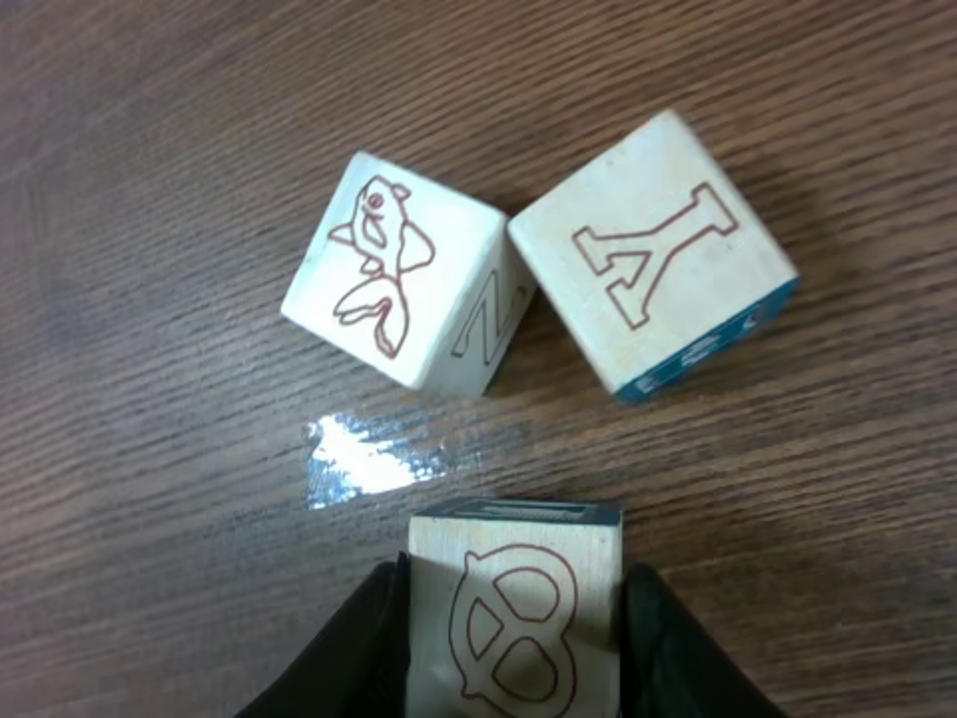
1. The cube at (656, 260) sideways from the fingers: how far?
My estimate is 0.020 metres to the right.
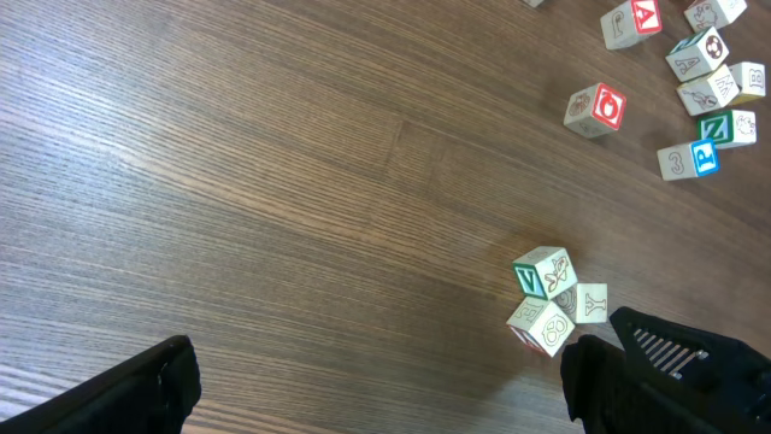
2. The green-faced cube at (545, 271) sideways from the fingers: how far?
My estimate is 0.116 metres to the right.
